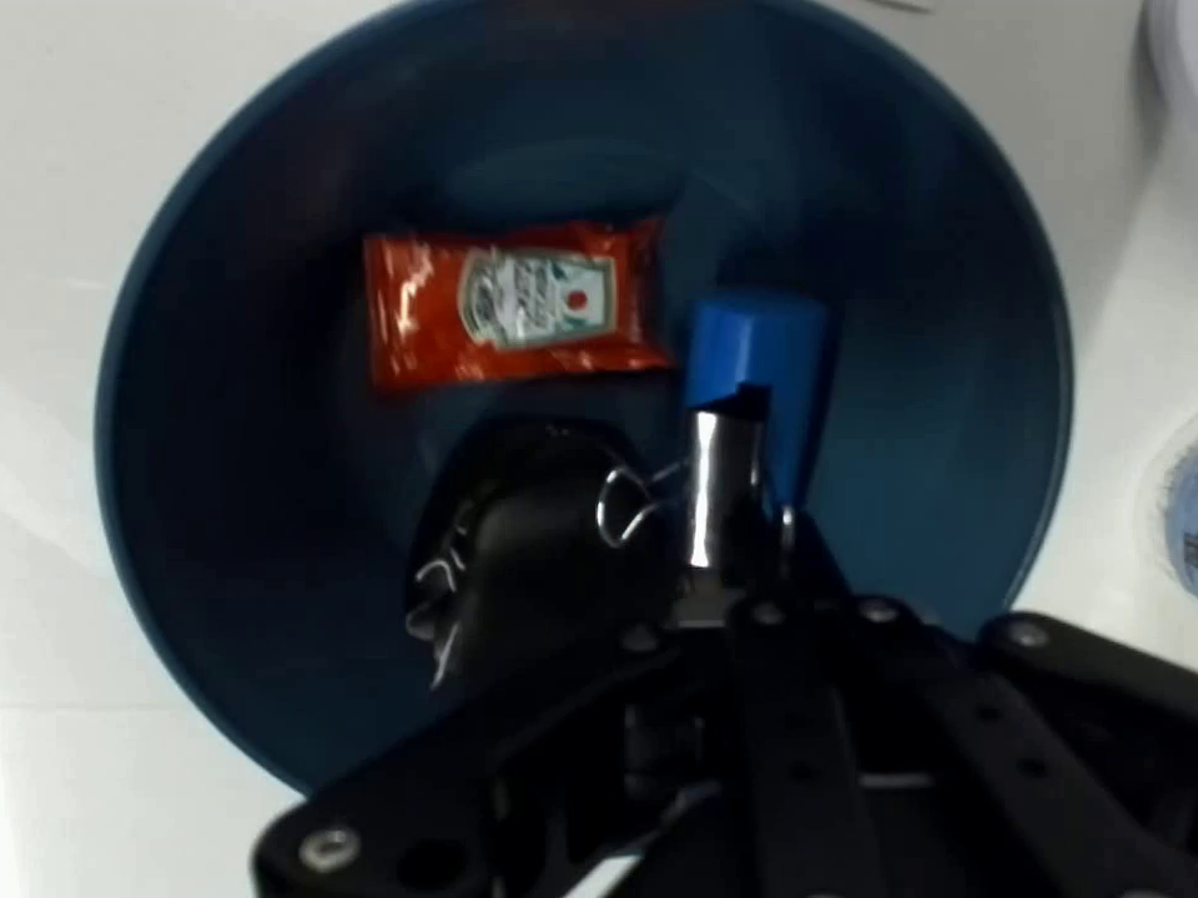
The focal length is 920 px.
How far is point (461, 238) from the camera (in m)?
0.193
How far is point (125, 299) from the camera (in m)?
0.143
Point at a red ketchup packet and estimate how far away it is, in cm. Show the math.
Location: (508, 307)
Endpoints: (369, 314), (647, 295)
Apparent size = √((647 - 369)² + (314 - 295)²) = 279 px
Real size ≈ 5.9 cm
Distance from the camera = focal length · real size / apparent size = 920 · 5.9 / 279 = 19.5 cm
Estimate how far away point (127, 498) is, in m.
0.156
